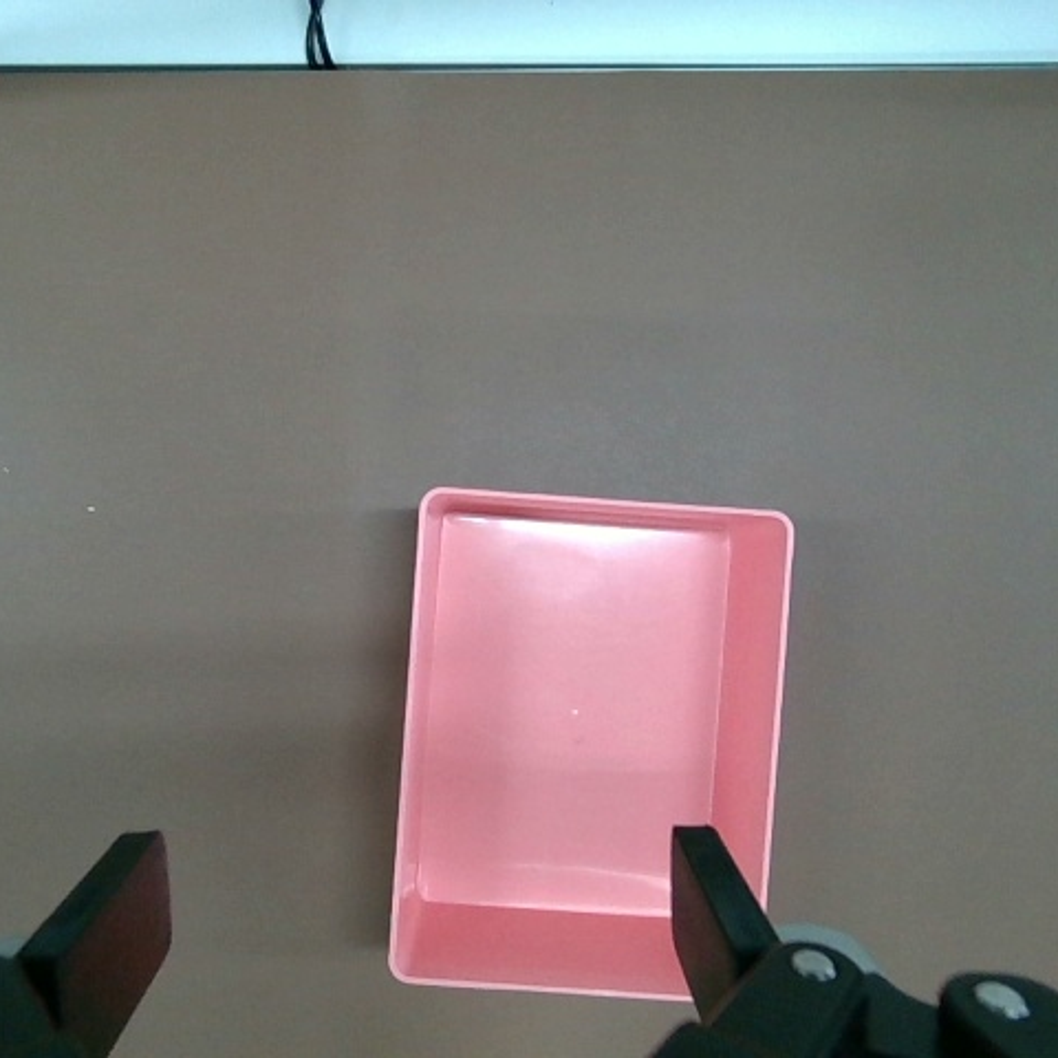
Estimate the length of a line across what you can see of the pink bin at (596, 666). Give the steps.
Real span ≈ 33.0 cm
Edges: (573, 991), (608, 501)
Span in pixels = √((608 − 573)² + (991 − 501)²) = 491 px
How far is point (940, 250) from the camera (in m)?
0.639
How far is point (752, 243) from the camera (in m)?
0.640
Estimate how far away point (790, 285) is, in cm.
64.0
